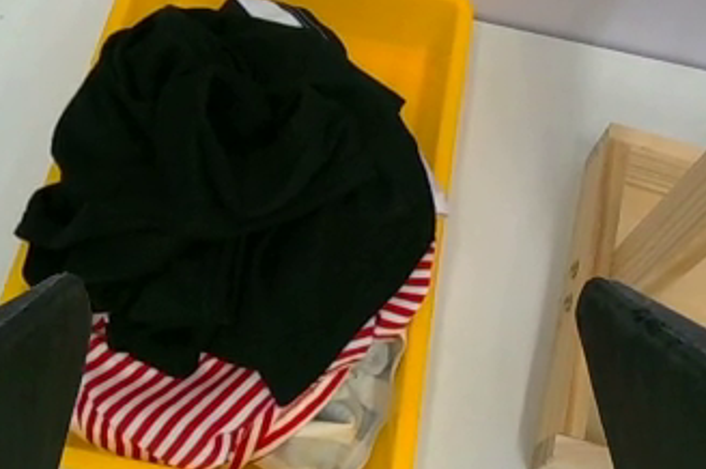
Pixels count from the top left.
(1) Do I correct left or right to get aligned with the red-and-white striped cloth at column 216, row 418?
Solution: Confirmed: left.
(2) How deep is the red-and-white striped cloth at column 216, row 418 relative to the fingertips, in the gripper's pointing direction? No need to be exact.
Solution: 10 centimeters from the fingertips.
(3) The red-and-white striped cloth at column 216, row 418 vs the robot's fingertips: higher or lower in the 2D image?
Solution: The red-and-white striped cloth at column 216, row 418 is lower in the 2D image.
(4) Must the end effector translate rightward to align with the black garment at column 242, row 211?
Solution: No
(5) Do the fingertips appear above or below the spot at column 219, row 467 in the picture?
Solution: The fingertips appear above the spot at column 219, row 467 in the picture.
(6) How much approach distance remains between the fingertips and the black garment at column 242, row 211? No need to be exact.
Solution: Estimated 16 centimeters.
